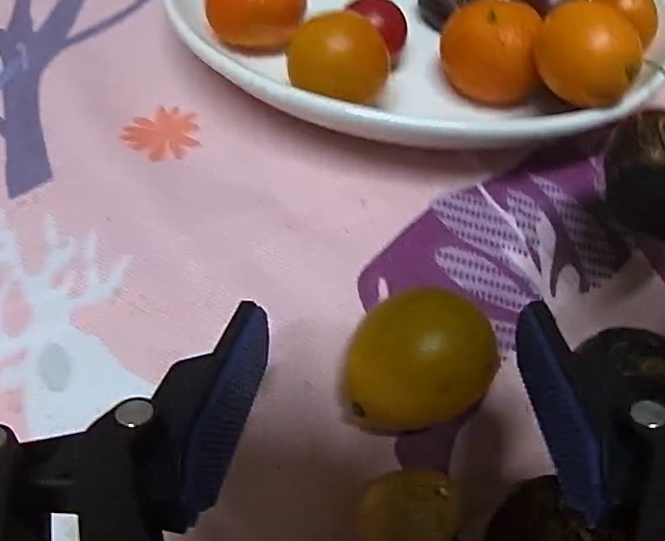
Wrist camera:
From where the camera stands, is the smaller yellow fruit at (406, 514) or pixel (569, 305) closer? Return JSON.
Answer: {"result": "smaller yellow fruit at (406, 514)"}
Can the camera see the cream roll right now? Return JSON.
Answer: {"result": false}
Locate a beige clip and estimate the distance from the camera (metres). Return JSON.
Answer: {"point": null, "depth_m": null}
